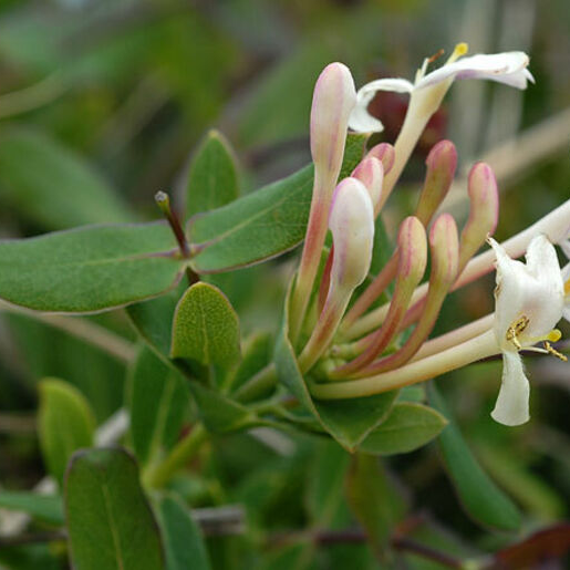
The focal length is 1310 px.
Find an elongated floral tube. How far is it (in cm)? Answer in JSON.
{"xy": [325, 174], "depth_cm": 16.4}
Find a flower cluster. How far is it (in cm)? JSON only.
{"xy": [442, 247], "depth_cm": 16.2}
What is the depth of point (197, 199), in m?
0.20
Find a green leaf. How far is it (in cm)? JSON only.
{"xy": [80, 267], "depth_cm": 17.5}
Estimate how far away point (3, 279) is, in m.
0.17
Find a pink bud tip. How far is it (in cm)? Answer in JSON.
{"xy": [351, 234], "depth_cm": 15.4}
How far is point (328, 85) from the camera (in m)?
0.16
